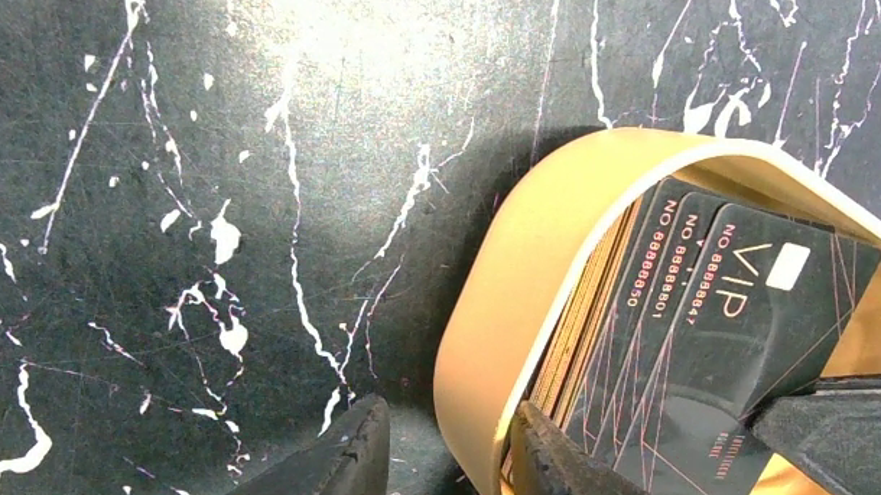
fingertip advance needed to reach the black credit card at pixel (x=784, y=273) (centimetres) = 2.7
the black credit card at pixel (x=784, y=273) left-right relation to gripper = right
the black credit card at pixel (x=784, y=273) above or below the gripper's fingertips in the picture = above
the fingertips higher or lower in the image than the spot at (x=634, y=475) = higher
